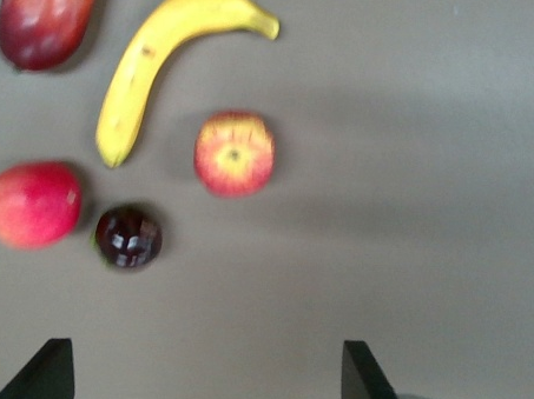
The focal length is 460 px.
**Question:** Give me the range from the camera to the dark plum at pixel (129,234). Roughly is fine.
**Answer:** about 39 centimeters

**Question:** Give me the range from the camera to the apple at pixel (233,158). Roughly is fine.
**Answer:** about 36 centimeters

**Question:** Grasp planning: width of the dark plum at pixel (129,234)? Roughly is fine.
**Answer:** about 6 centimeters

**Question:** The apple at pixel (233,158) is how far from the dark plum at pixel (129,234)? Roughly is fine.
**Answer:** about 11 centimeters

